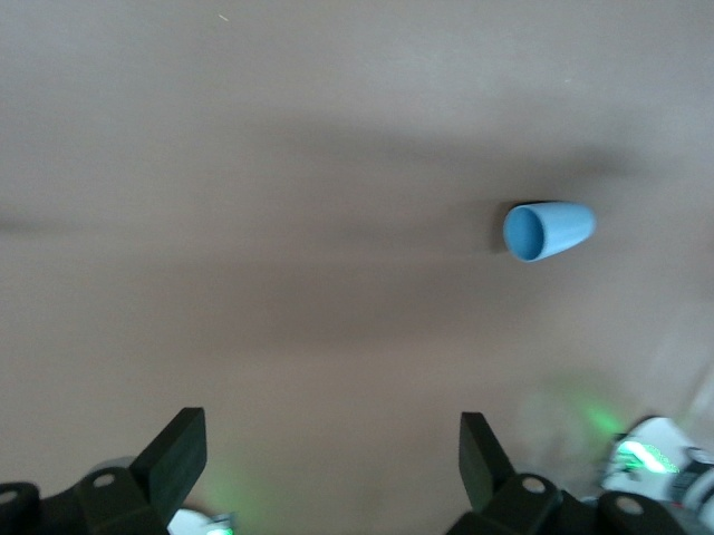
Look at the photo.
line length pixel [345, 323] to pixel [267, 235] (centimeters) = 16.9
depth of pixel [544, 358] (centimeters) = 77.5
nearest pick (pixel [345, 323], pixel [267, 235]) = pixel [267, 235]
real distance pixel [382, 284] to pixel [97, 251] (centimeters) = 33.9
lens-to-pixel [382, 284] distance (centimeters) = 59.2
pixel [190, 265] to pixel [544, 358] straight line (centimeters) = 61.9
